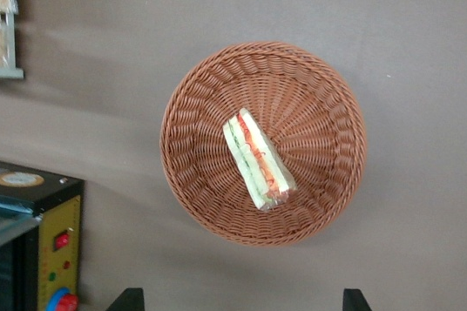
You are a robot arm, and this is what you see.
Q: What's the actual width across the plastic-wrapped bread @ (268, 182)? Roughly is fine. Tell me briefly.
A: It measures about 55 mm.
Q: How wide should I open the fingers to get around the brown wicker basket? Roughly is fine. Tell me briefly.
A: 290 mm
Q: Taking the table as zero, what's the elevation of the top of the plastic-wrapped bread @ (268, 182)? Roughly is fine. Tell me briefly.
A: Its top is 129 mm up.
